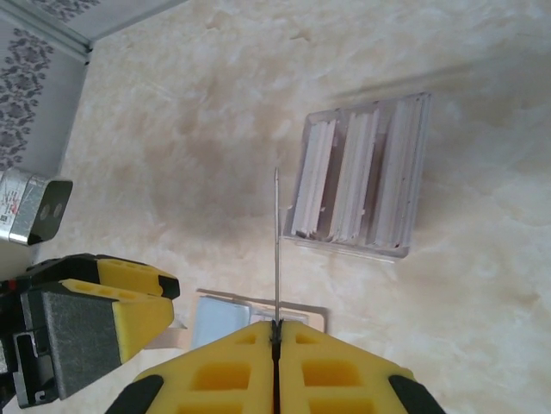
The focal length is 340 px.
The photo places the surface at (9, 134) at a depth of 653 millimeters.
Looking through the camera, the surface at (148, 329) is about 198 millimeters away.
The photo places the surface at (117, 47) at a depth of 607 millimeters.
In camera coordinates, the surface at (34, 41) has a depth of 677 millimeters.
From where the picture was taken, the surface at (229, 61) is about 418 millimeters away.
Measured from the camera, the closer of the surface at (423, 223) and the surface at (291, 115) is the surface at (423, 223).
